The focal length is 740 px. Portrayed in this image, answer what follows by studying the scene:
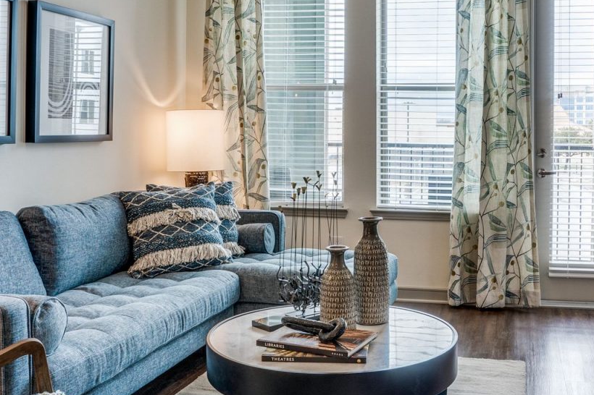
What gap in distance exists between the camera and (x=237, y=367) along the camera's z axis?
7.77 feet

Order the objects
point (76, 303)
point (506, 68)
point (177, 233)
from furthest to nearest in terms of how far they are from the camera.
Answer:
point (506, 68) → point (177, 233) → point (76, 303)

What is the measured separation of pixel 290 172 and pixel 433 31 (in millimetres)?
1404

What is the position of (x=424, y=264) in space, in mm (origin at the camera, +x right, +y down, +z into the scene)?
(877, 446, 5039)

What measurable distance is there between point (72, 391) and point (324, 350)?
0.84m

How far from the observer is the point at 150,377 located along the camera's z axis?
10.3 feet

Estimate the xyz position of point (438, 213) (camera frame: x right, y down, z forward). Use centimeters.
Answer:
(97, 10, 496)

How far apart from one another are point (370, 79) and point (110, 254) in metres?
2.13

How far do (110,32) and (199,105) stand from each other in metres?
1.07

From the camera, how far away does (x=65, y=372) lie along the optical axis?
2.53 metres

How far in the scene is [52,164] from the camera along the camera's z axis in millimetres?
3994

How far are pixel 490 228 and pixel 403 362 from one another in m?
2.57

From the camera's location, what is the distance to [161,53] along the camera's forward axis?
508cm

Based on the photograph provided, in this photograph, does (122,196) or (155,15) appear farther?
(155,15)

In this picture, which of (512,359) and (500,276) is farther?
(500,276)

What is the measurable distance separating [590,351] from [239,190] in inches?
99.5

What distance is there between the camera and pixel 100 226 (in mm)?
3776

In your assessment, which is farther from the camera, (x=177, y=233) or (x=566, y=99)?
(x=566, y=99)

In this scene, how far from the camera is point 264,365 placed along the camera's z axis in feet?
7.65

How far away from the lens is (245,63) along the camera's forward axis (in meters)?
5.12

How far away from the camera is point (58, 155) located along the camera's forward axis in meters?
4.04

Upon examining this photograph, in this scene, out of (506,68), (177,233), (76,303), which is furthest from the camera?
(506,68)

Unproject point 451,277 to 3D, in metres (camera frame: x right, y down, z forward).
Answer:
(1.04, 0.52, 4.91)
